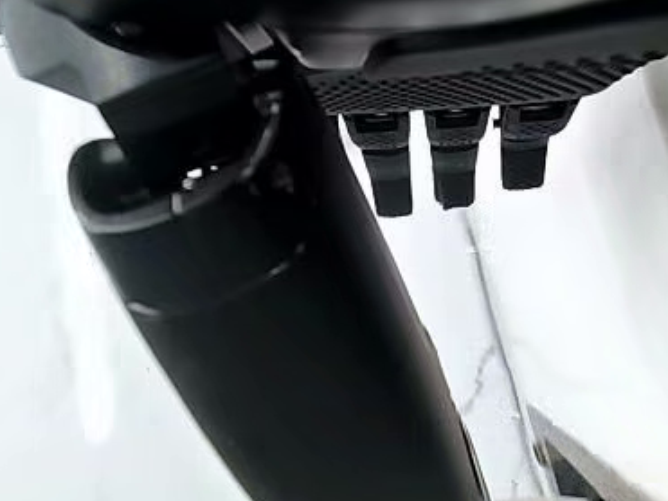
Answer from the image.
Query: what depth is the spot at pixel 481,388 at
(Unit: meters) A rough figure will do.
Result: About 0.67 m.
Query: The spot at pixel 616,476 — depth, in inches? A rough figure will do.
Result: About 12 in.
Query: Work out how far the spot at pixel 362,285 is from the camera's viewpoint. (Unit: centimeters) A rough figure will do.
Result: About 7 cm.
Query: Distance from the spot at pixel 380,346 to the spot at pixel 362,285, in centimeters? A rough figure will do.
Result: About 1 cm.
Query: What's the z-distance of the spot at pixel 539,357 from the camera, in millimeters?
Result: About 451 mm.
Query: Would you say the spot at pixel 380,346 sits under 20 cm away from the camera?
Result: Yes.
